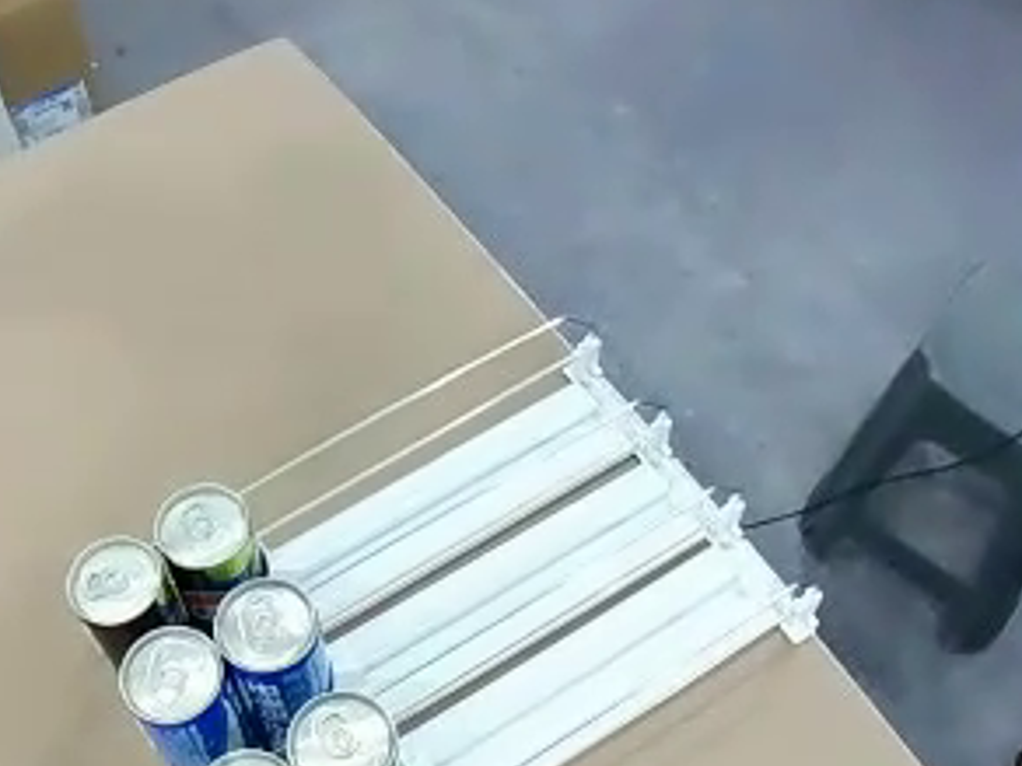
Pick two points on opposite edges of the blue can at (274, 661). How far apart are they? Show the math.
Actual size ≈ 4.8 cm
Endpoints: (232, 677), (324, 644)
Size in the image = √((324 − 232)² + (677 − 644)²) = 98 px
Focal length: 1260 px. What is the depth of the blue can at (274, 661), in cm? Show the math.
Distance from the camera = focal length × actual size / size in the image = 1260 × 4.8 / 98 = 61.7 cm
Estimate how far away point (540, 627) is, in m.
0.76
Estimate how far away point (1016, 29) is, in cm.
233.0
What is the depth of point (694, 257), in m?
2.03
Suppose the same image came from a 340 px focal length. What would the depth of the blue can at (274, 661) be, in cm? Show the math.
Distance from the camera = focal length × actual size / size in the image = 340 × 4.8 / 98 = 16.7 cm
